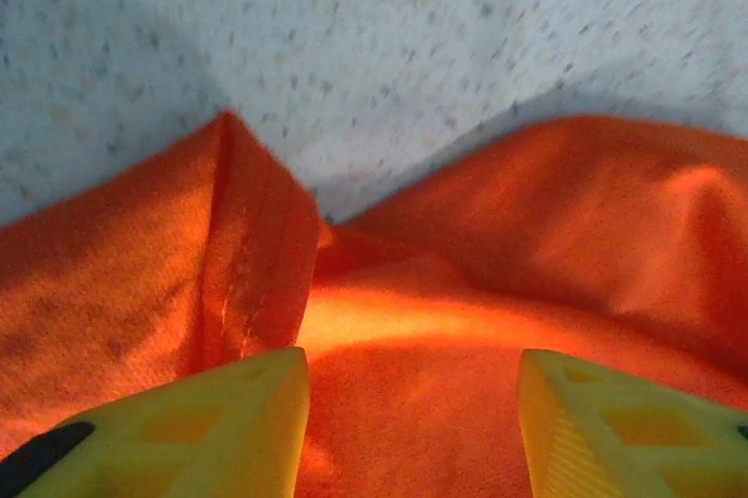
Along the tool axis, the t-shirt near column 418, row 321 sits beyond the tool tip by 35mm.
